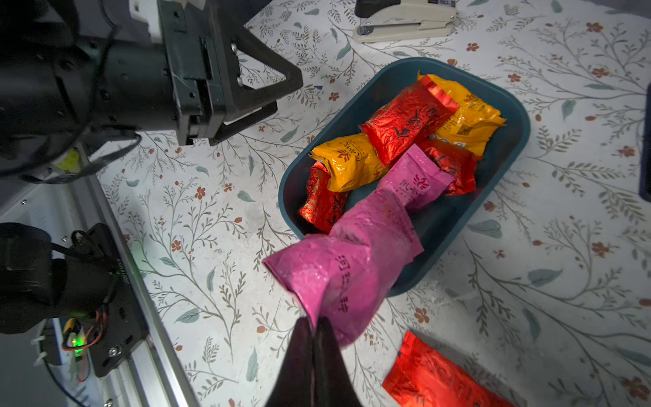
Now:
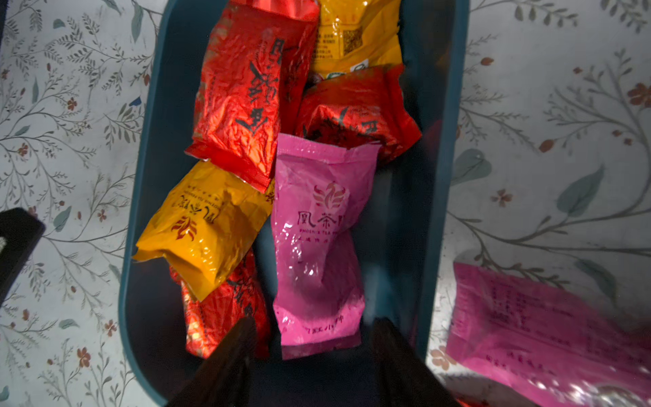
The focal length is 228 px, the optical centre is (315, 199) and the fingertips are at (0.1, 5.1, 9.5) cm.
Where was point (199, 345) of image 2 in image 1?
[308, 212]
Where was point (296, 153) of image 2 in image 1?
[414, 157]
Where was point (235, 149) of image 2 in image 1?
[383, 139]
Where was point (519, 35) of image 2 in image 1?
[550, 183]
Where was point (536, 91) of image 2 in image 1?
[544, 214]
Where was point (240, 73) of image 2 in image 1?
[409, 111]
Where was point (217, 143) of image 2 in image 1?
[377, 131]
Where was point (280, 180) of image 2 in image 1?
[402, 162]
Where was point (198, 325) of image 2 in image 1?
[314, 203]
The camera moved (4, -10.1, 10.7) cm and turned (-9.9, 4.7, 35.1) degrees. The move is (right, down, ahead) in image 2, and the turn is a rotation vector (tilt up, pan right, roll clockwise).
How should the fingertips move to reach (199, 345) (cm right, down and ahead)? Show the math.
In image 1: (308, 212)
Lens distortion: small
Without the rotation = (308, 212) rotated by (9.9, -4.7, -35.1) degrees = (287, 182)
Disparity in y = 182 − 345 = -163 px
Pixels from centre = 182 − 199 = -17 px
Depth = (focal length × move down − pixels from centre × move ahead) / disparity = (228 × (-10.1) − (-17) × 10.7) / (-163) = (-2302.8 − (-181.9)) / (-163) = -2120.9 / (-163) = 13.0 cm
Right of the camera ≈ -6.6 cm
Down from the camera ≈ 7.7 cm
Offset = (right, down, depth) − fingertips = (-6.6, 7.7, 13.0) − (0.1, 5.1, 9.5) = (-6.7, 2.6, 3.5) cm
Between the fingers? no
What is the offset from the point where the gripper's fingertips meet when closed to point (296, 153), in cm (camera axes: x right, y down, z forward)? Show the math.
In image 1: (414, 157)
Lens distortion: small
Without the rotation = (414, 157) rotated by (9.9, -4.7, -35.1) degrees = (344, 72)
Disparity in y = 72 − 153 = -81 px
Pixels from centre = 72 − 199 = -127 px
Depth = (focal length × move down − pixels from centre × move ahead) / disparity = (228 × (-10.1) − (-127) × 10.7) / (-81) = (-2302.8 − (-1358.9)) / (-81) = -943.9 / (-81) = 11.7 cm
Right of the camera = (x − centre x) × depth / focal length = (296 − 315) × 11.7 / 228 = -1.0 cm
Down from the camera = (y − centre y) × depth / focal length = (153 − 199) × 11.7 / 228 = -2.4 cm
Offset = (right, down, depth) − fingertips = (-1.0, -2.4, 11.7) − (0.1, 5.1, 9.5) = (-1.1, -7.5, 2.2) cm
Between the fingers? no
